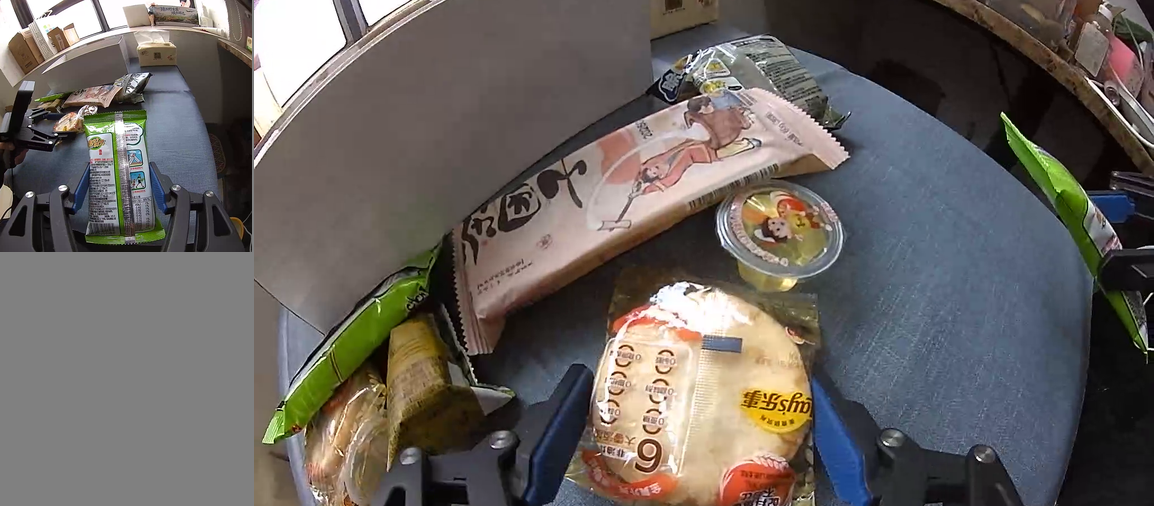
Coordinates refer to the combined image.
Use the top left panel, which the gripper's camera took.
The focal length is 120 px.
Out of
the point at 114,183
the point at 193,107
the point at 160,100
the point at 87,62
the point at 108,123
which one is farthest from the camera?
the point at 87,62

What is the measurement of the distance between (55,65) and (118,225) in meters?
0.538

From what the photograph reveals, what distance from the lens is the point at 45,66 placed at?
51.4 cm

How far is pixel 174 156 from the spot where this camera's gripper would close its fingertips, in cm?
9.5

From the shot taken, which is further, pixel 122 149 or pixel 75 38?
pixel 75 38

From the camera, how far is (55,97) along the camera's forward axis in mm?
319

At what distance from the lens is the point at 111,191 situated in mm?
89

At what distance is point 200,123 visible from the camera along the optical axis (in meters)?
0.198

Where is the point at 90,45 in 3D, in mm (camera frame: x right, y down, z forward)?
(-148, -354, 417)

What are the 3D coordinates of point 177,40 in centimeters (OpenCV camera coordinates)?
(22.7, -36.8, 37.7)

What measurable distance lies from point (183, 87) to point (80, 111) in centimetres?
26.3

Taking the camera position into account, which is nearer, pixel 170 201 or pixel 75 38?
pixel 170 201

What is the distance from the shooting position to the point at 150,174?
99 millimetres

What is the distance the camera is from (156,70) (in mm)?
357

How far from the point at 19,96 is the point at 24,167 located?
0.218m

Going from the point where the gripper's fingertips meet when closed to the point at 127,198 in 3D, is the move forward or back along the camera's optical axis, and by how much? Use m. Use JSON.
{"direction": "back", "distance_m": 0.040}

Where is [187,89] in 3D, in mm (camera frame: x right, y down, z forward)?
(157, -95, 266)

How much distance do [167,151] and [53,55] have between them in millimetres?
934

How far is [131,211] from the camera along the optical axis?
0.259 feet

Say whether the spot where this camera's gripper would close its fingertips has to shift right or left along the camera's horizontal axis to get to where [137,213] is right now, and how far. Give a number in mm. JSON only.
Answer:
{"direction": "right", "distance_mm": 17}

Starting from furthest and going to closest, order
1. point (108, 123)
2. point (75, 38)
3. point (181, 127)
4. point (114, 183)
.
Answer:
point (75, 38) > point (181, 127) > point (108, 123) > point (114, 183)

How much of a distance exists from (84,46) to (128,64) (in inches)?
9.99

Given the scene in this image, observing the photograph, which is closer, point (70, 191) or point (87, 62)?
point (70, 191)

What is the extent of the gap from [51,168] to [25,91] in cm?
16.3

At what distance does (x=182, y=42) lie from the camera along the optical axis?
37.9 cm

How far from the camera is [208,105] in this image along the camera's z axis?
0.609m

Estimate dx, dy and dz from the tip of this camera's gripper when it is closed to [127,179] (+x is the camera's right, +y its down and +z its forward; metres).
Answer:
(0.008, 0.000, -0.031)
